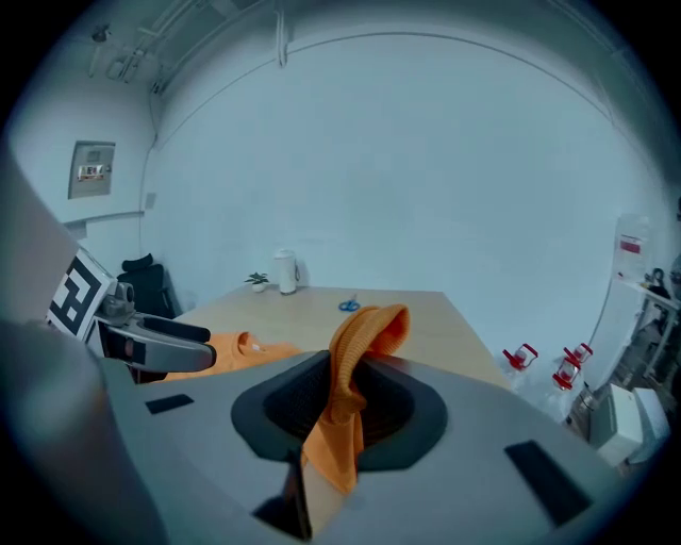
I want the one farther from the camera, the spot at pixel (327, 315) or the spot at pixel (296, 168).
=> The spot at pixel (296, 168).
